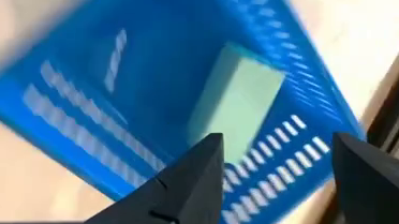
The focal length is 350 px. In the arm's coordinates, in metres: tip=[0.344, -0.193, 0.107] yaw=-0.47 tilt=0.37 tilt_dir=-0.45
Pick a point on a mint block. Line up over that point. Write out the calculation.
Mint block: pixel (247, 94)
Spot straight below the gripper: (201, 60)
Offset right in the picture ≈ 0.020 m
Offset up in the picture ≈ -0.015 m
Picture right, in the arm's axes = (cos(yaw), sin(yaw)) = (cos(-0.47), sin(-0.47)) = (0.892, -0.453)
Picture up, in the arm's axes = (-sin(yaw), cos(yaw)) = (0.453, 0.892)
Move = offset right × picture right + offset up × picture up = 0.020 × (0.892, -0.453) + (-0.015) × (0.453, 0.892) = (0.011, -0.022) m
Goal = tip + move = (0.344, -0.193) + (0.011, -0.022) = (0.355, -0.215) m
Length of the move = √(0.011² + (-0.022)²) = 0.025 m
Lined up before the move (within 0.02 m)? 0.025 ≥ 0.02, so no
